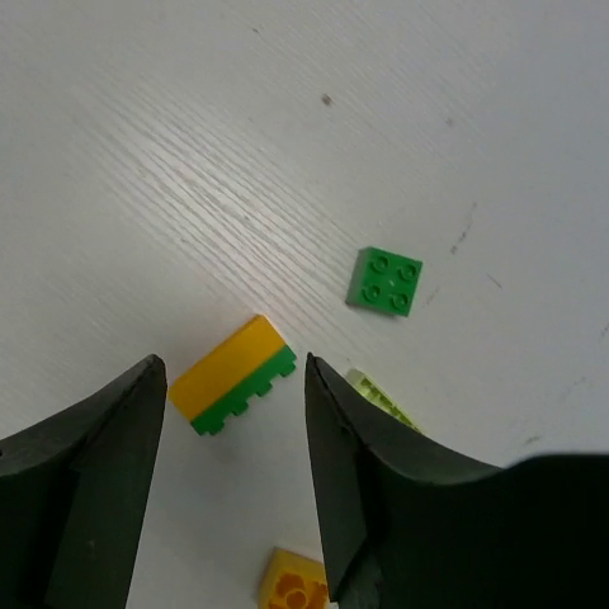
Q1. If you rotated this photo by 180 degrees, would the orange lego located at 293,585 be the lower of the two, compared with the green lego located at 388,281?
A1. No

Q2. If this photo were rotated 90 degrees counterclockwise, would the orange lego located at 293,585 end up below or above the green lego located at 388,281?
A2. Below

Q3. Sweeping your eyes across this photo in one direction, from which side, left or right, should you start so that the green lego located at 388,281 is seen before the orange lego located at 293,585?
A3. Right

